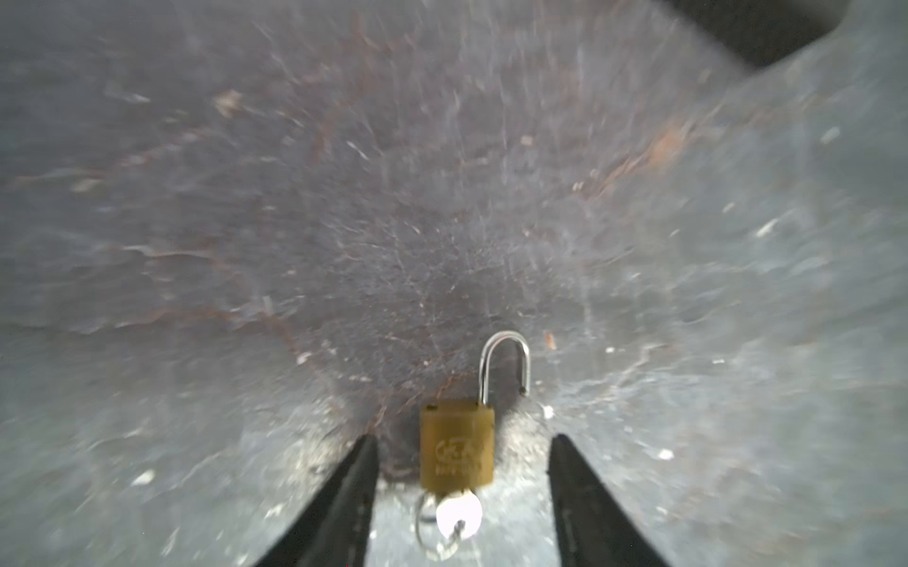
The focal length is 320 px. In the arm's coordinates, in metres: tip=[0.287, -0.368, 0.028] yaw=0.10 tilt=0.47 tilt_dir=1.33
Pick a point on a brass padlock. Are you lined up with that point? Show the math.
Brass padlock: at (457, 444)
Spot straight below the gripper: (454, 445)
Error right in the image ≈ 0.001 m
Error up in the image ≈ 0.000 m
Image right, in the arm's axes = (cos(yaw), sin(yaw)) = (cos(0.10), sin(0.10)) = (0.995, 0.100)
Image up, in the arm's axes = (-sin(yaw), cos(yaw)) = (-0.100, 0.995)
Move = error right · image right + error up · image up = 0.001 · (0.995, 0.100) + 0.000 · (-0.100, 0.995) = (0.001, 0.000) m
New position = tip + move = (0.287, -0.368) + (0.001, 0.000) = (0.288, -0.368) m
Length of the move = √(0.001² + 0.000²) = 0.001 m
Lined up (within 0.02 m)? 0.001 < 0.02, so yes
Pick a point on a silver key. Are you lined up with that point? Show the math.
Silver key: at (459, 515)
Spot straight below the gripper: (454, 445)
Error right in the image ≈ 0.003 m
Error up in the image ≈ -0.028 m
Image right, in the arm's axes = (cos(yaw), sin(yaw)) = (cos(0.10), sin(0.10)) = (0.995, 0.100)
Image up, in the arm's axes = (-sin(yaw), cos(yaw)) = (-0.100, 0.995)
Move = error right · image right + error up · image up = 0.003 · (0.995, 0.100) + (-0.028) · (-0.100, 0.995) = (0.006, -0.028) m
New position = tip + move = (0.287, -0.368) + (0.006, -0.028) = (0.293, -0.396) m
Length of the move = √(0.006² + (-0.028)²) = 0.029 m
Lined up (within 0.02 m)? 0.029 ≥ 0.02, so no
